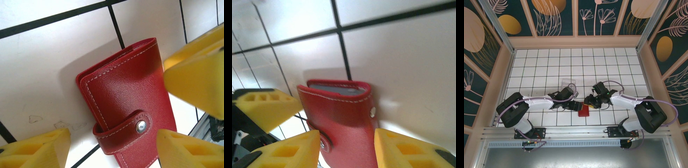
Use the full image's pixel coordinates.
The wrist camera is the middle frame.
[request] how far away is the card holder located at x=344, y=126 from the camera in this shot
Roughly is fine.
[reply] about 4 inches
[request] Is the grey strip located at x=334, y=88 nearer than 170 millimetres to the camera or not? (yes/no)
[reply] yes
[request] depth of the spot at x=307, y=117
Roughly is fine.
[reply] about 5 inches
